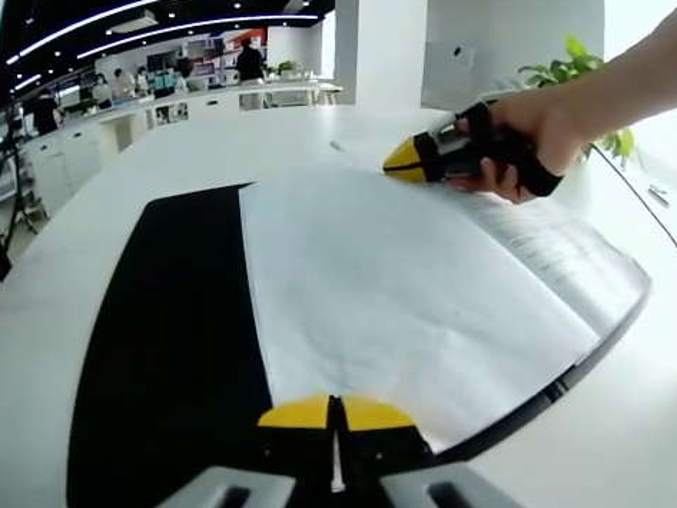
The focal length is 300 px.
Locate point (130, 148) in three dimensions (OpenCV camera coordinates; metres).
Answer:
(-0.496, -0.256, 0.566)

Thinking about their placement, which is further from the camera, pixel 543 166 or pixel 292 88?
pixel 292 88

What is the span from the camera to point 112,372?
120mm

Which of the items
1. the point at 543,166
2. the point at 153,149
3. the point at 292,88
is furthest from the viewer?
the point at 292,88

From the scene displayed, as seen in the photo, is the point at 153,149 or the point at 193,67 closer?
the point at 153,149

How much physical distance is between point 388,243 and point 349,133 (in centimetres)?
40.9

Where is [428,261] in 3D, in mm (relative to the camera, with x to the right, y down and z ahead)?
(61, 5, 199)

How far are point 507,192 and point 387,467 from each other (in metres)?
0.26

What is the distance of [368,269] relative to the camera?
19.4cm

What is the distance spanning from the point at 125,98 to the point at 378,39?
4.27 m

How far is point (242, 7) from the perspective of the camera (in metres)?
4.45

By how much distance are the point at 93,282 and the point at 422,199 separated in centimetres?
29.7

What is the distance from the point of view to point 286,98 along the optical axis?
3.73 m

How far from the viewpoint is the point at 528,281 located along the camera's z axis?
17.7 cm

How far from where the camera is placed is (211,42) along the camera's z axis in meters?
3.63

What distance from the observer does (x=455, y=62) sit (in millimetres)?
2663

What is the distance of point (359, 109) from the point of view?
0.89 metres

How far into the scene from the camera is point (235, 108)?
198.1 cm

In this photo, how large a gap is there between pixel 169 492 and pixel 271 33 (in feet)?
24.26

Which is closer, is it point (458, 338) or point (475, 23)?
point (458, 338)

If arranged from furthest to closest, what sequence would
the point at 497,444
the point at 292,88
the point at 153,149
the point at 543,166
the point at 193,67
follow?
1. the point at 193,67
2. the point at 292,88
3. the point at 153,149
4. the point at 543,166
5. the point at 497,444

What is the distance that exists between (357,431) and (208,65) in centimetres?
525.5

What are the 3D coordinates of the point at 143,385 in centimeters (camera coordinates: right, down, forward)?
(-9.7, 6.6, 11.7)
